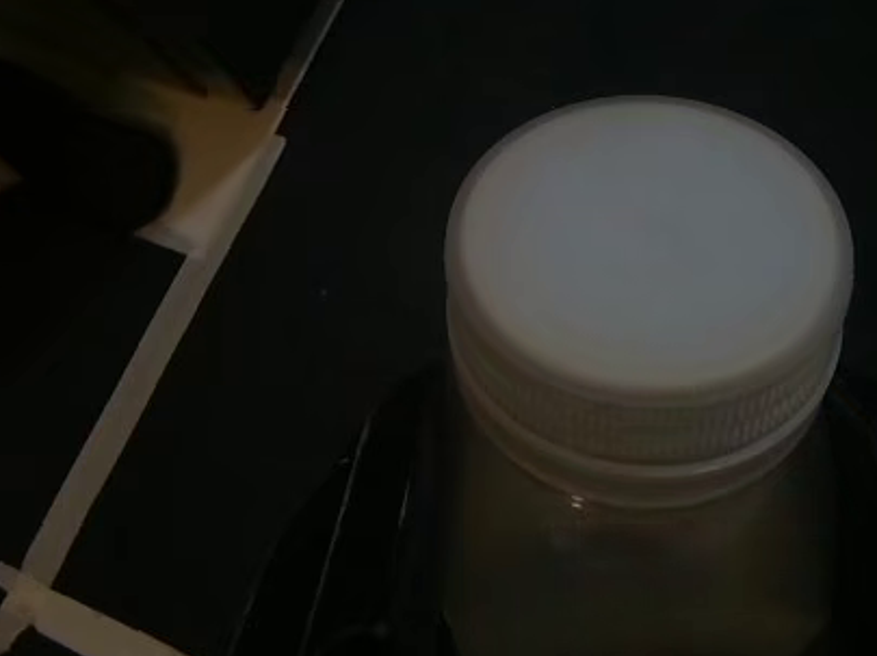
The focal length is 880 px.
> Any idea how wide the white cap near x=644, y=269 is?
approx. 3.3 cm
